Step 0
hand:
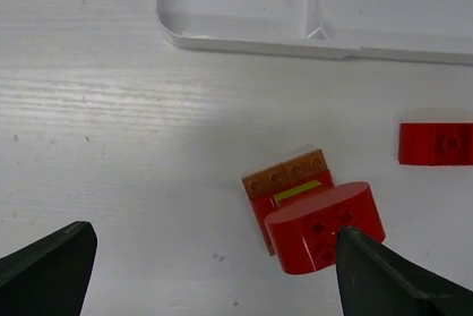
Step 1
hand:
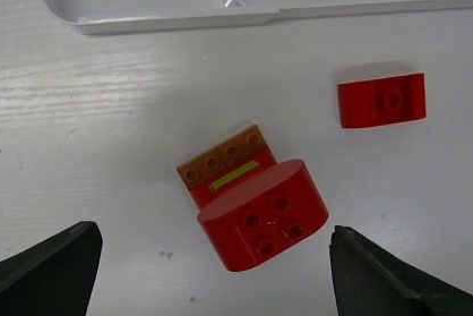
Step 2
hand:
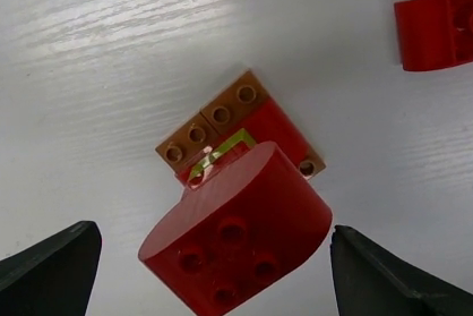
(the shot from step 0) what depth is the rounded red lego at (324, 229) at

roughly 23.5 centimeters

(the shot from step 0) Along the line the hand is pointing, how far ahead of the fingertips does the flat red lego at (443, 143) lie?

roughly 14.8 centimeters

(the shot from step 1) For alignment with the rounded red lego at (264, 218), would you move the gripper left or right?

right

